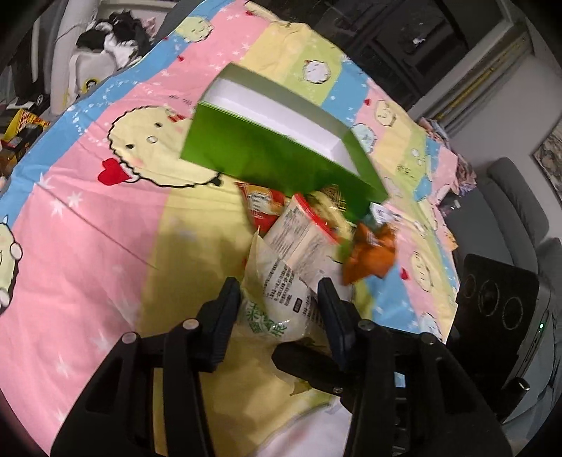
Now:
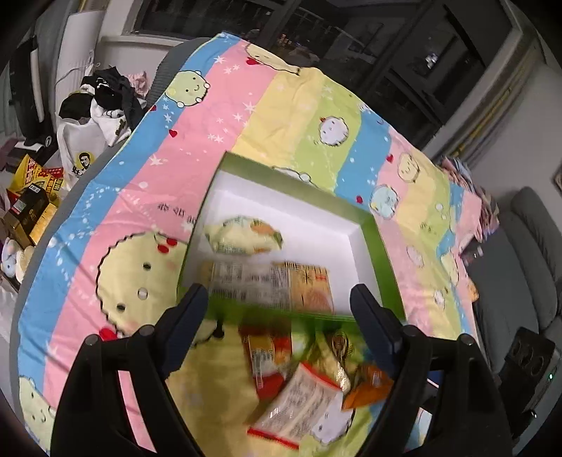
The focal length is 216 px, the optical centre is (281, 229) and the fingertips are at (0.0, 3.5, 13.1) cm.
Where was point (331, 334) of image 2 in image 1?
[321, 187]
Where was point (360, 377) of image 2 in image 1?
[356, 238]
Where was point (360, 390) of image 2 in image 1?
[358, 254]
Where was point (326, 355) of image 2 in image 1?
[320, 199]
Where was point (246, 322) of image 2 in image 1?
[244, 175]
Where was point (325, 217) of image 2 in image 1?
[310, 128]
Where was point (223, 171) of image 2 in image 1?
[225, 79]
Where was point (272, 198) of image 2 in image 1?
[265, 106]
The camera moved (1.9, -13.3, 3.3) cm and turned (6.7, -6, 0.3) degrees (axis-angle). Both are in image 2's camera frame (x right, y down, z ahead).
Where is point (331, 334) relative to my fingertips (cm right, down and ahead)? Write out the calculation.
Same point in image 1: (321, 187)
Lens distortion: too large to triangulate
Estimated depth ≈ 20.8 cm
Right of the camera ≈ 5.3 cm
Down from the camera ≈ 11.3 cm
Offset = (right, down, depth) − fingertips = (5.3, 11.3, 20.8) − (0.0, 3.5, 13.1) = (5.3, 7.8, 7.7) cm
Between the fingers? no
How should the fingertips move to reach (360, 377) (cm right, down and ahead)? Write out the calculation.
Same point in image 1: (356, 238)
Lens distortion: too large to triangulate
Estimated depth ≈ 19.5 cm
Right of the camera ≈ 9.2 cm
Down from the camera ≈ 17.2 cm
Offset = (right, down, depth) − fingertips = (9.2, 17.2, 19.5) − (0.0, 3.5, 13.1) = (9.2, 13.7, 6.4) cm
Between the fingers? no
